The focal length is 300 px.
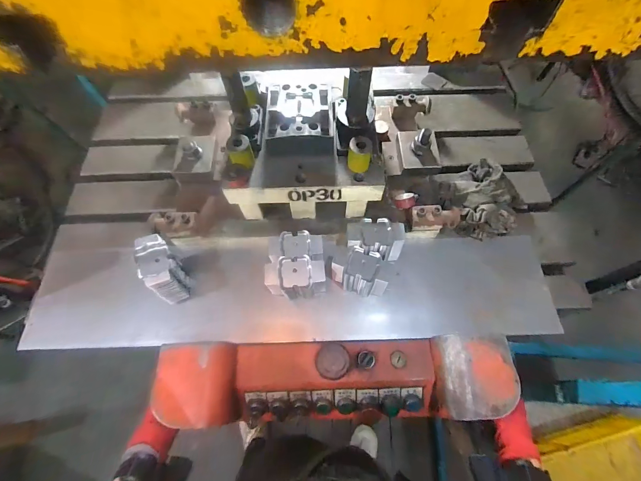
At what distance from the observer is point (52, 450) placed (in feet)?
4.449

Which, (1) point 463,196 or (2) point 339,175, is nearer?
(2) point 339,175

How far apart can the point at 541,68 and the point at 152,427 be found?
8.632ft

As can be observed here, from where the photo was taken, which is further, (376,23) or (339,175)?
(339,175)

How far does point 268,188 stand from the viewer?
1.774 ft

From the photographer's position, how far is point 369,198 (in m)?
0.570

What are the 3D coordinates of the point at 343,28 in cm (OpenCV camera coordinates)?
(1.4, -13.1, 18.8)

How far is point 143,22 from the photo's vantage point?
0.606ft

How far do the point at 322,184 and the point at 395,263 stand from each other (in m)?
0.239

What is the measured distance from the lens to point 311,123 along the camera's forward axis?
530 millimetres

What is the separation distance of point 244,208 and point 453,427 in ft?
3.485

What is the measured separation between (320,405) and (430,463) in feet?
2.975

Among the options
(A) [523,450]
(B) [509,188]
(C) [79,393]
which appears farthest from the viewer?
(C) [79,393]

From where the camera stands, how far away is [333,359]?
20.67 inches

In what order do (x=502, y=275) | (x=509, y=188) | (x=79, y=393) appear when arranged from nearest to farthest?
(x=502, y=275), (x=509, y=188), (x=79, y=393)

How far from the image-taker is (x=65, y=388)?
60.20 inches

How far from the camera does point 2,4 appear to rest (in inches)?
6.78

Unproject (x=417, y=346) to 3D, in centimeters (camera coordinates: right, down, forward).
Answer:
(17.7, 19.4, 55.8)

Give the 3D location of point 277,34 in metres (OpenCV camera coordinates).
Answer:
(-0.027, -0.129, 0.190)

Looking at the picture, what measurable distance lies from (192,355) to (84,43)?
464 millimetres

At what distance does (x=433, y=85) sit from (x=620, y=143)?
1.677m

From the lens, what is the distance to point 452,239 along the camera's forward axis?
63.9cm

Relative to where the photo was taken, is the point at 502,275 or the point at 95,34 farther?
the point at 502,275
